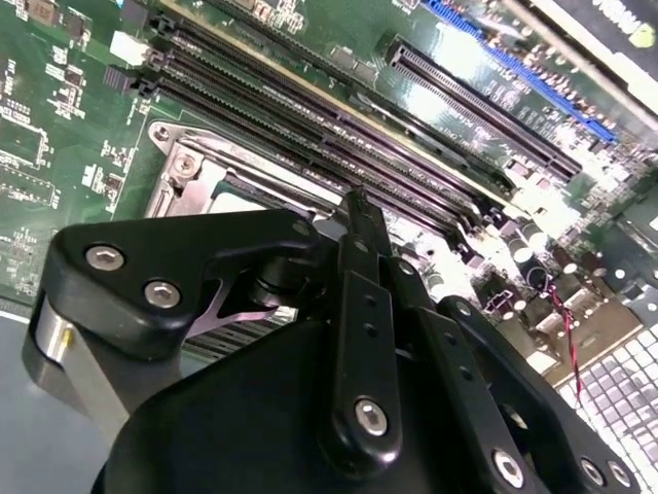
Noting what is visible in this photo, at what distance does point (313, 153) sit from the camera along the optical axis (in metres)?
0.16

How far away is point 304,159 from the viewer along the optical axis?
6.28 inches

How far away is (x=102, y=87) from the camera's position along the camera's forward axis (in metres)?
0.14

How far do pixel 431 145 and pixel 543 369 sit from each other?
0.457 ft

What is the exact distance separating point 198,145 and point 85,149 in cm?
4.5

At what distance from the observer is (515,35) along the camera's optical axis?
0.09m

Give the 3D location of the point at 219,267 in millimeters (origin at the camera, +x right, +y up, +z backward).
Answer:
(-25, -5, -93)

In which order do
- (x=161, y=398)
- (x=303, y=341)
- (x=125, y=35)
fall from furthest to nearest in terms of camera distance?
(x=125, y=35), (x=303, y=341), (x=161, y=398)

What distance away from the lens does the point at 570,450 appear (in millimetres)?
82

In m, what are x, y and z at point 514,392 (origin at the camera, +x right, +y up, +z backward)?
(0.046, -0.037, -0.100)

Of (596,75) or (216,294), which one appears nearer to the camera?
(596,75)

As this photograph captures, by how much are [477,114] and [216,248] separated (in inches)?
4.16

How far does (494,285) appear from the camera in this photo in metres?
0.20

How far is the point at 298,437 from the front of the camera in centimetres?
6.4

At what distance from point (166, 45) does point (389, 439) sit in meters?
0.13

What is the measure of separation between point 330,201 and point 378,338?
0.10 meters

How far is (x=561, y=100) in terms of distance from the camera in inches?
5.61

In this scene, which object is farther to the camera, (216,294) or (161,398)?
(216,294)

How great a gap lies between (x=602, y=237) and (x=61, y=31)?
23.7cm

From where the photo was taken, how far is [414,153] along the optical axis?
0.16 metres

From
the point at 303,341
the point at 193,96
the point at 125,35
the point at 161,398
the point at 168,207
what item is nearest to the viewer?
the point at 161,398

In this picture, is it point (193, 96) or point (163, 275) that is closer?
point (163, 275)

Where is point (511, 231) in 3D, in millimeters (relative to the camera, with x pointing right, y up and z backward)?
(75, 5, -166)
